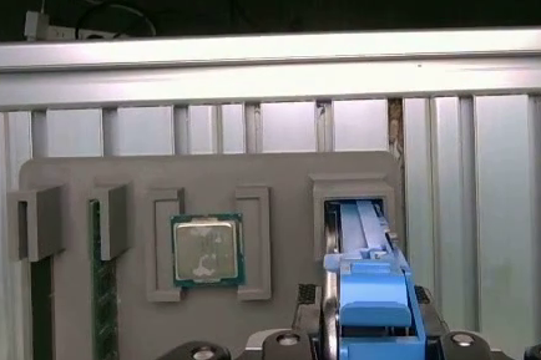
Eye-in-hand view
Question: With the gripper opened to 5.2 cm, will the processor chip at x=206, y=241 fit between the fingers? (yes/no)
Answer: Yes.

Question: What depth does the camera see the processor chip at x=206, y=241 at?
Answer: Approx. 25.4 cm.

